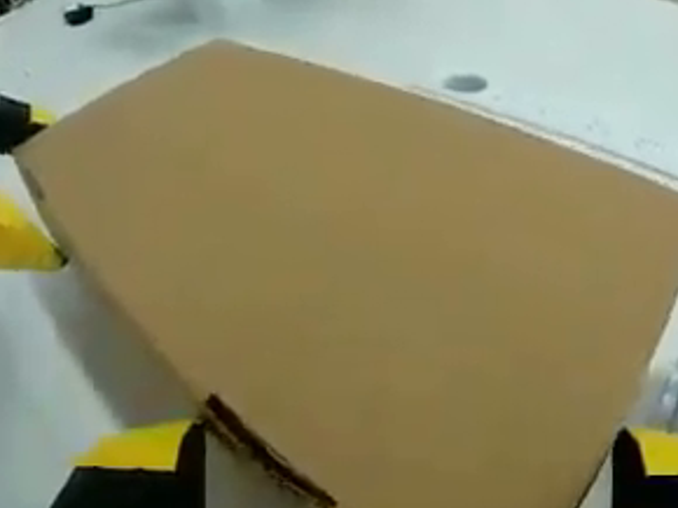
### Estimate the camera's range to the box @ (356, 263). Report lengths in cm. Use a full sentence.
The distance between the lens and the box @ (356, 263) is 14.3 cm.

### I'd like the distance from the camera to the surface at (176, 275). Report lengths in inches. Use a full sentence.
The surface at (176, 275) lies at roughly 5.8 in from the camera.

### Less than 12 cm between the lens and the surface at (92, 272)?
no

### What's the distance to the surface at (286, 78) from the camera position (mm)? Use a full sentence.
Measured from the camera, the surface at (286, 78) is 235 mm away.

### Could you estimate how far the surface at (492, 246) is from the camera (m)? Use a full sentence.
From where the picture was taken, the surface at (492, 246) is about 0.140 m away.

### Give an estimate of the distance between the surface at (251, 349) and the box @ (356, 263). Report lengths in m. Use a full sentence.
The surface at (251, 349) and the box @ (356, 263) sit about 0.040 m from each other.

